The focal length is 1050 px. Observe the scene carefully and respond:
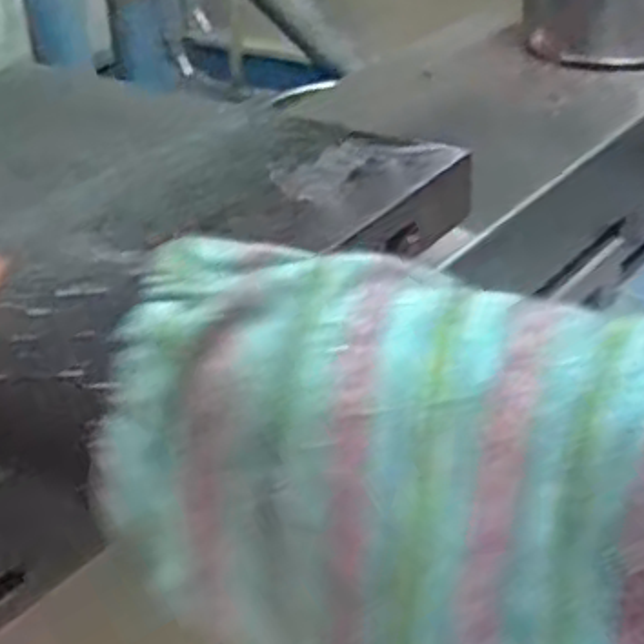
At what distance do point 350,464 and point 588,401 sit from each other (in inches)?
2.12

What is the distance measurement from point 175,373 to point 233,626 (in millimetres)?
70

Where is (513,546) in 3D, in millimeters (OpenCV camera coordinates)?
(42, 49, 234)

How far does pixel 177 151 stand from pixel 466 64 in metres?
0.32

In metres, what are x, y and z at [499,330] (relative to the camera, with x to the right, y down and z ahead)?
(0.040, 0.002, 0.244)

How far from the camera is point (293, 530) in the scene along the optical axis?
0.25m

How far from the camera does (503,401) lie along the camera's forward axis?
0.23 m

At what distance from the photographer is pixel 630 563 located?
0.23 meters

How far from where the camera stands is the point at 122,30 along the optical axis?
3.439ft

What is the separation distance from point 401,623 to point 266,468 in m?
0.05

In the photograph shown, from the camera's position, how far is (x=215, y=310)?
0.793 ft

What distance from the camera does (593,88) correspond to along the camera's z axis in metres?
0.78

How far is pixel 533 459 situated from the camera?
233 millimetres

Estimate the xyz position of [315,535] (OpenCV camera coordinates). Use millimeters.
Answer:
(-2, 51, 250)

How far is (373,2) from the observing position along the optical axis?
1054 mm

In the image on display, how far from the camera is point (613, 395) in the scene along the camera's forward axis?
0.23m

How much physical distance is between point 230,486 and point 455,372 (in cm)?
6.1
